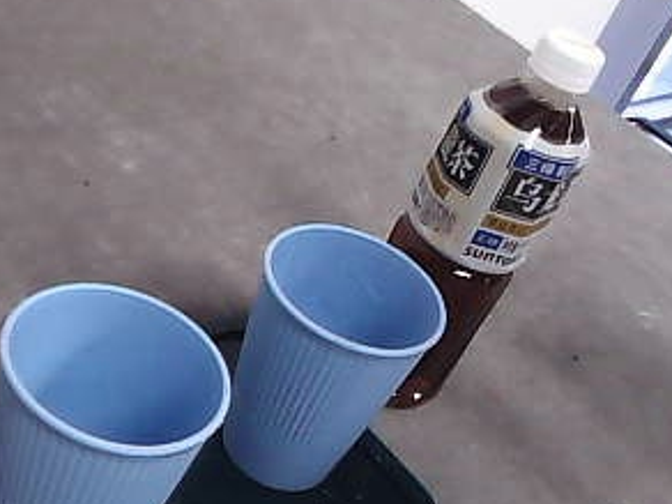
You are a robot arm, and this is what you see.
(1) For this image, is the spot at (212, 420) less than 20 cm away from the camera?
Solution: no
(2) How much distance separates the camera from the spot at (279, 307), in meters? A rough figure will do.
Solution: 0.43 m
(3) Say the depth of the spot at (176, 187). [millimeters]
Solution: 679 mm
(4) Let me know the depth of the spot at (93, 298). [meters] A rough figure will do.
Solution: 0.39 m
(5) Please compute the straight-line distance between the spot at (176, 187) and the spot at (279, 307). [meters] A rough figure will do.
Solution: 0.27 m
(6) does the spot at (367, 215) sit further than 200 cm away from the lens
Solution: no
